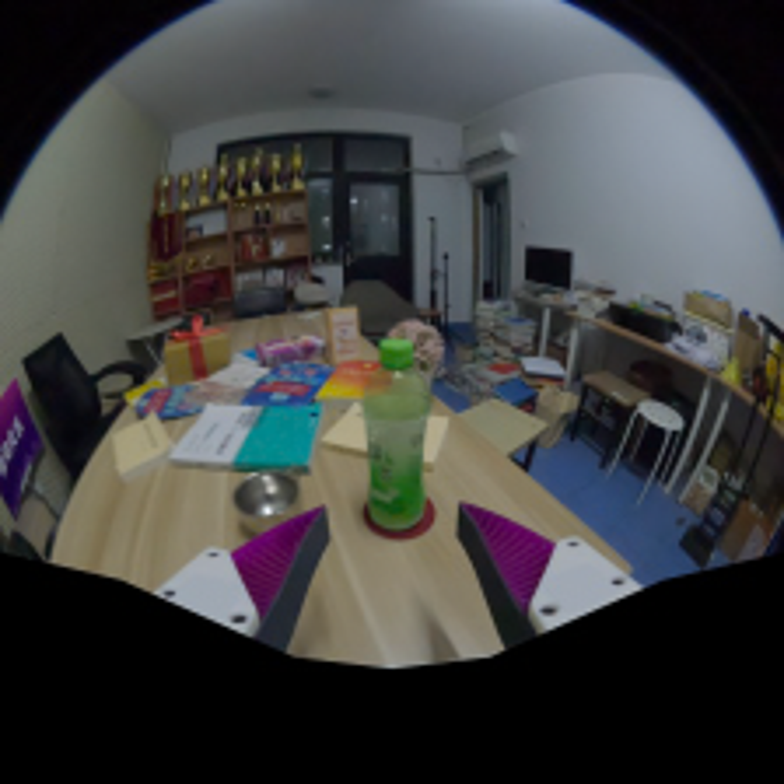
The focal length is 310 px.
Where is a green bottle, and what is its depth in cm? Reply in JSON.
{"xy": [397, 397], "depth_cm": 24.1}
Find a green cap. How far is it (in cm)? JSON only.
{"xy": [397, 355], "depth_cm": 23.9}
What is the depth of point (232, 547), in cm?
28.8
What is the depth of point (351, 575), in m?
0.270
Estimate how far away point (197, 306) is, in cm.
256.0
